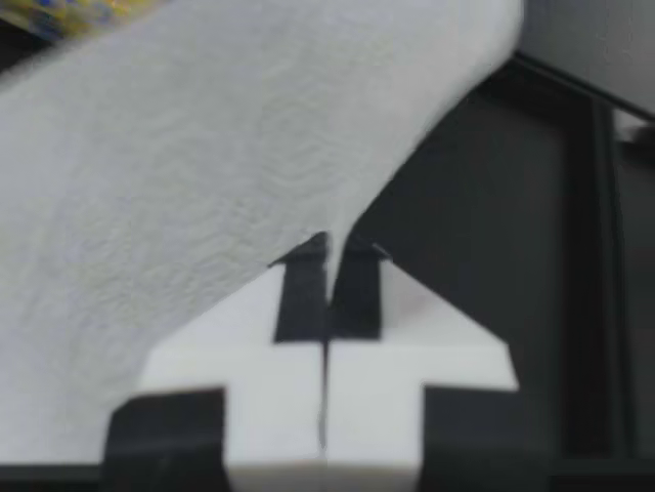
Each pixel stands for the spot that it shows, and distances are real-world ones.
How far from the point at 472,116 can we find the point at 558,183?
7.9cm

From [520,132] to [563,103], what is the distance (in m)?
0.062

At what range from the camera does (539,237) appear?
0.423 m

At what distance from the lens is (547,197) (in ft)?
1.481

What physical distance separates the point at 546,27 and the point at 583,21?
2.57 inches

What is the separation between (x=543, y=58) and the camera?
1.824 feet

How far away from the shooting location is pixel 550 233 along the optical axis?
1.406ft

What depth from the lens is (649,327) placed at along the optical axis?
0.401 metres

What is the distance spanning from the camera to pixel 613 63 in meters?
0.596

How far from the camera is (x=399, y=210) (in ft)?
1.284

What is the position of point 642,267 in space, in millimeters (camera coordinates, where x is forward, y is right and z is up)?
(433, 212, -8)

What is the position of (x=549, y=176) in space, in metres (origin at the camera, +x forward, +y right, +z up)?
(0.467, 0.161, 0.056)

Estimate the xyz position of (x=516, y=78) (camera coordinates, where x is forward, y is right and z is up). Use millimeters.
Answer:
(524, 154, 143)

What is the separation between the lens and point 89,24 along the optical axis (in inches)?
13.73

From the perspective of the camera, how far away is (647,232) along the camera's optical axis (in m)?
0.458

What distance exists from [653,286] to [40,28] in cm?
40.5
